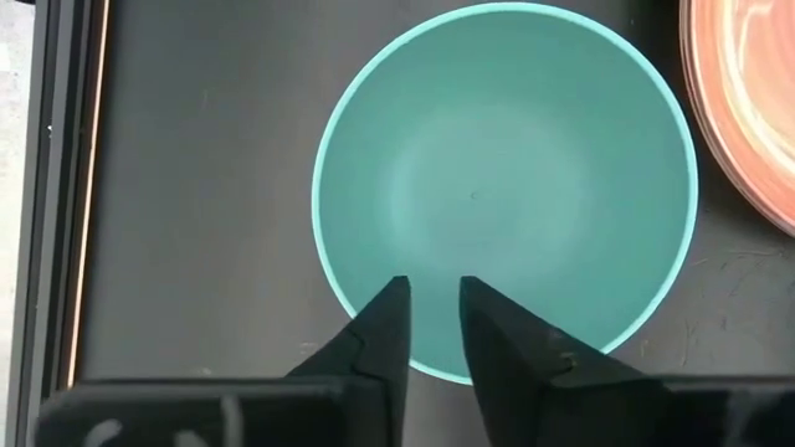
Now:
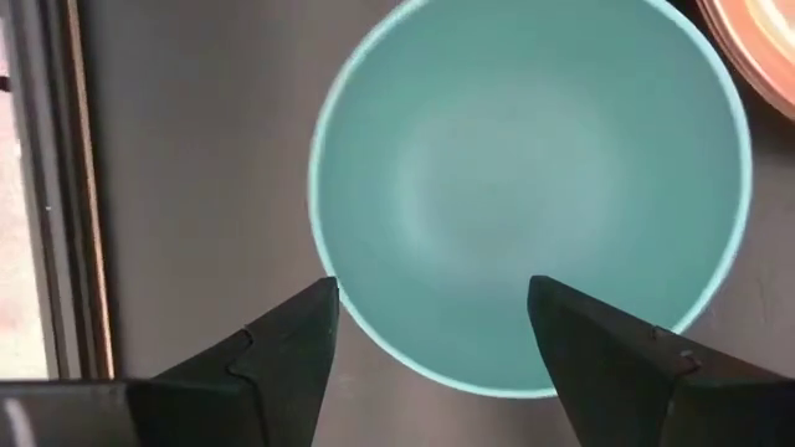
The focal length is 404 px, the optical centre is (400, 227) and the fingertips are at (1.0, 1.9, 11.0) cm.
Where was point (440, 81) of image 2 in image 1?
[446, 93]
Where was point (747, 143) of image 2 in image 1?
[692, 191]
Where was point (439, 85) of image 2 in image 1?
[445, 97]
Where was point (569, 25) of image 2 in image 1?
[568, 63]
